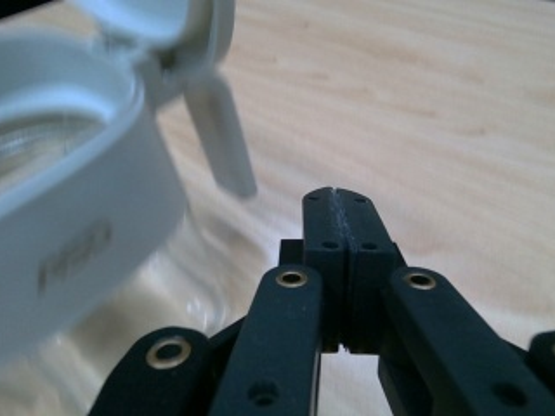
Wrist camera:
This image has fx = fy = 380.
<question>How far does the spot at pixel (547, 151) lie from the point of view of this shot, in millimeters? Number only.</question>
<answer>207</answer>
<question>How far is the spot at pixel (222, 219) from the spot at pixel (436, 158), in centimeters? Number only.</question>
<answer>12.5</answer>
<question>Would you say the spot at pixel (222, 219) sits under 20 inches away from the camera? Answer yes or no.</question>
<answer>Yes</answer>
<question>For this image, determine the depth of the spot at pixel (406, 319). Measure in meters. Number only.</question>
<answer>0.063</answer>
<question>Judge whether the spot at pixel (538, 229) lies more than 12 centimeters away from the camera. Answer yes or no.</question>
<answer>Yes</answer>
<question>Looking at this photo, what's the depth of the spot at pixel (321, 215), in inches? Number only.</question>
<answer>3.8</answer>
